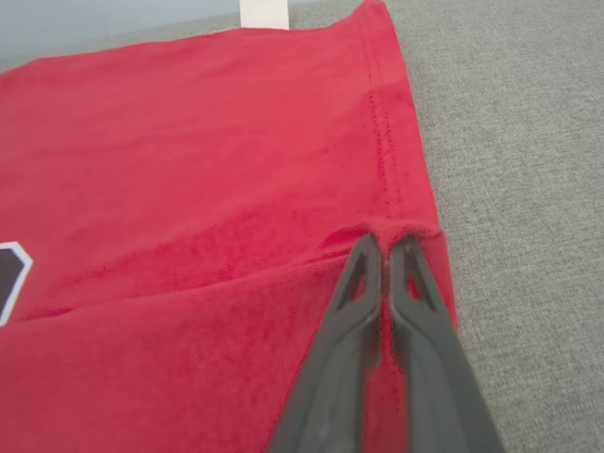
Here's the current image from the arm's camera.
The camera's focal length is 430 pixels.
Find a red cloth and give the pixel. (108, 177)
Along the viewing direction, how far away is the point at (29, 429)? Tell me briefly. About 0.133 metres.
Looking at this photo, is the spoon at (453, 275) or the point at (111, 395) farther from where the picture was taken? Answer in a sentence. I can't answer that: there isn't a spoon in the photo.
